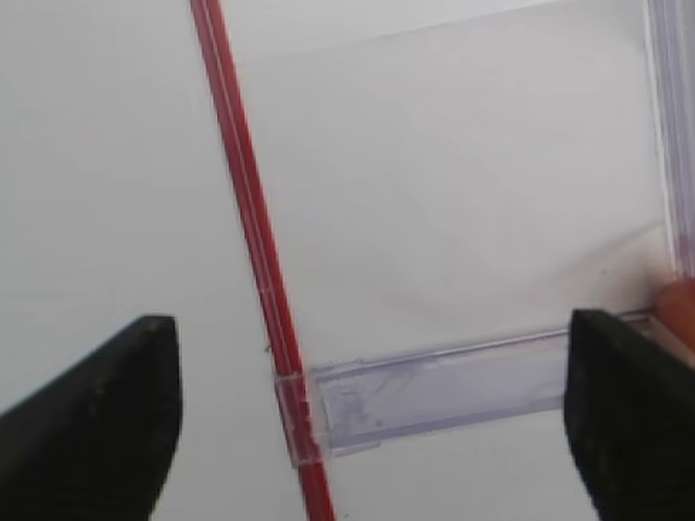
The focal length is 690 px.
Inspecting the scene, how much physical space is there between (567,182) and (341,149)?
0.090m

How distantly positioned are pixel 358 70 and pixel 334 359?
0.390 ft

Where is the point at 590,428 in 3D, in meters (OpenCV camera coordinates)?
(0.038, 0.026, 0.111)

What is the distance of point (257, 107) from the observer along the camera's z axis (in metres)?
0.264

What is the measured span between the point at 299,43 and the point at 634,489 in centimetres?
20.4

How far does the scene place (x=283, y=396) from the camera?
30.0 cm

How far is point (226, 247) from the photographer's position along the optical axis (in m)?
0.281

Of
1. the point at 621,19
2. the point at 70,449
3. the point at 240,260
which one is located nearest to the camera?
the point at 70,449

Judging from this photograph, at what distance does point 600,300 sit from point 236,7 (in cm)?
18.4

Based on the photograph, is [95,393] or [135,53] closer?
[95,393]

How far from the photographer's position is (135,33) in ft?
0.845

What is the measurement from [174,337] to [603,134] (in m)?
0.202

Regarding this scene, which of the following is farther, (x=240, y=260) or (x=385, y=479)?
(x=385, y=479)

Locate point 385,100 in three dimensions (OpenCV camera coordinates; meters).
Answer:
(0.015, -0.061, 0.262)

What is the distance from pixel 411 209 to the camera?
0.275 metres

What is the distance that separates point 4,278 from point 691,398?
0.884 ft

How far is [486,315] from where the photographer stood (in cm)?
28.7

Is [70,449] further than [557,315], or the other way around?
[557,315]

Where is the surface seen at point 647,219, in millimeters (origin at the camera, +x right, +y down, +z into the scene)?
(119, -16, 273)

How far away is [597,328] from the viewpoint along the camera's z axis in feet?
0.352

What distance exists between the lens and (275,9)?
253 mm

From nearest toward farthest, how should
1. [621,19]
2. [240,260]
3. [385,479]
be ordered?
[621,19] < [240,260] < [385,479]

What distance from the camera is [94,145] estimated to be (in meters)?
0.271
